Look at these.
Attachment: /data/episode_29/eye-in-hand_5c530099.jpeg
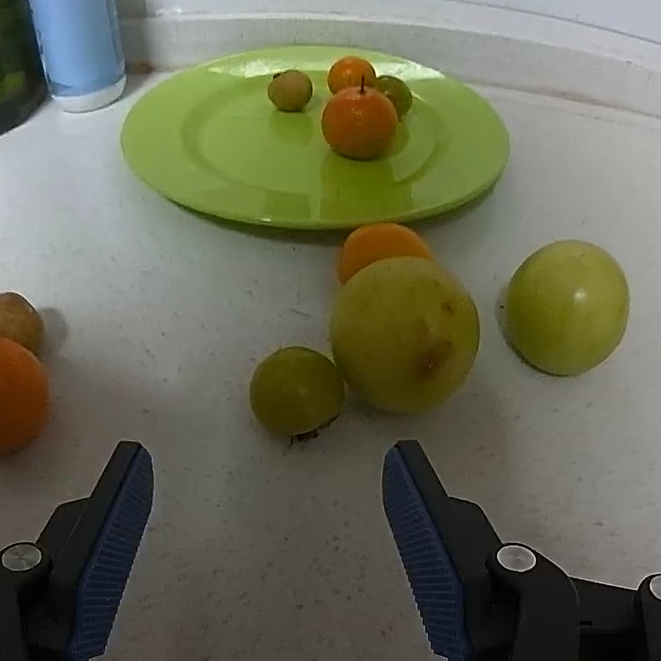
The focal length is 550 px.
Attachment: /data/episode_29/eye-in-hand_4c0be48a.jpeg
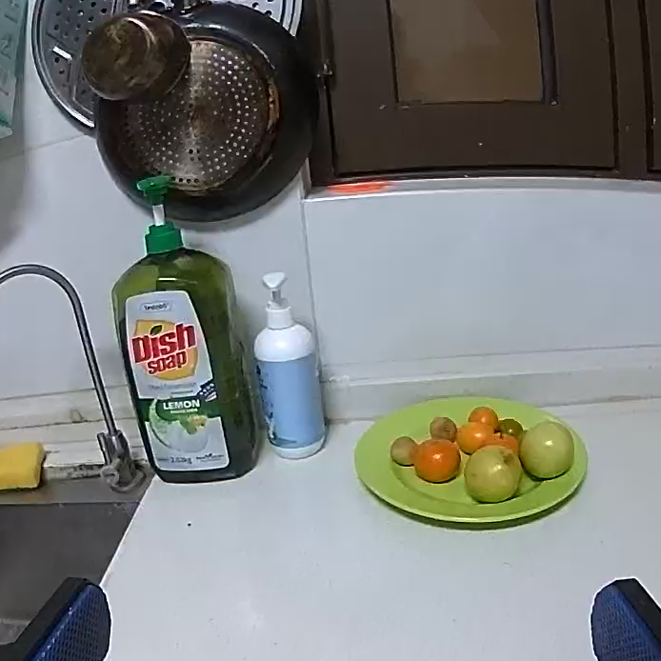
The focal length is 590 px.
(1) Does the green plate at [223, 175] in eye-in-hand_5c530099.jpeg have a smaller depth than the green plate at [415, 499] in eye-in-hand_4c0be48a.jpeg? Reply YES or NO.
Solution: YES
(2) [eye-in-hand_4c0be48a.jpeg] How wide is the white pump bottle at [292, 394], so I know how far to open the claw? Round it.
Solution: 6 centimetres
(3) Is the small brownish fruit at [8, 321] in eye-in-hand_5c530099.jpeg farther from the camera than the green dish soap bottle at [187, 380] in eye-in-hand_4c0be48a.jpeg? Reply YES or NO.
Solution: NO
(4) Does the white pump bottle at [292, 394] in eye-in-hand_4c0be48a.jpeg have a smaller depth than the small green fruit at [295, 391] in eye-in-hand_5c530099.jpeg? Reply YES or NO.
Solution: NO
